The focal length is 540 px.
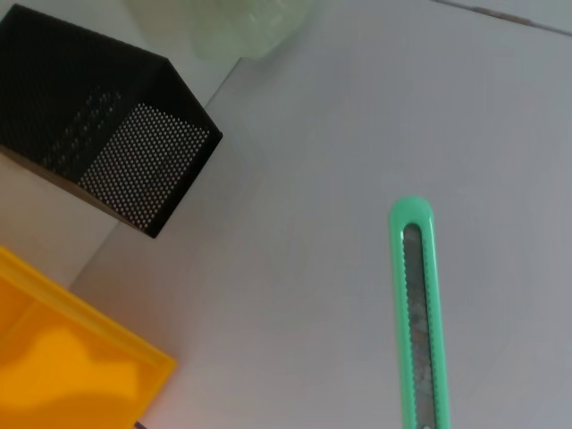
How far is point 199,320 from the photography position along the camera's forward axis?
15.12 inches

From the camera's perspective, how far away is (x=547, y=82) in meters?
0.398

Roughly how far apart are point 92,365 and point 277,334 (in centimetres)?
12.2

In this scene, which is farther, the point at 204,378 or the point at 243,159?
the point at 243,159

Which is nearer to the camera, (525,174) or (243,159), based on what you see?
(525,174)

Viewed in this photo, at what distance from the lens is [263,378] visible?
355mm

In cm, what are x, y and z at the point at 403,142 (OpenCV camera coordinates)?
(8.3, -5.5, 40.5)

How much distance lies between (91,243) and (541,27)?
0.385 metres

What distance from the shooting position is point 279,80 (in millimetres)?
463

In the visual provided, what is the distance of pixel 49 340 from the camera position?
372 millimetres

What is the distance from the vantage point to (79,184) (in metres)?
0.234

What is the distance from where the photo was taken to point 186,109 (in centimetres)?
28.9

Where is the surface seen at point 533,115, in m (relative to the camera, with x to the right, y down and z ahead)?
(0.171, -0.071, 0.389)

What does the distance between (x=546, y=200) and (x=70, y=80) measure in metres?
0.295

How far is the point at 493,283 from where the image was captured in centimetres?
34.4

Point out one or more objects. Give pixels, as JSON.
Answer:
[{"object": "knife", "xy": [417, 305]}, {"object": "black mesh pen holder", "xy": [99, 134]}]

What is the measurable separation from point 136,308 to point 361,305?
16.6 centimetres

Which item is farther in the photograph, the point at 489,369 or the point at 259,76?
the point at 259,76
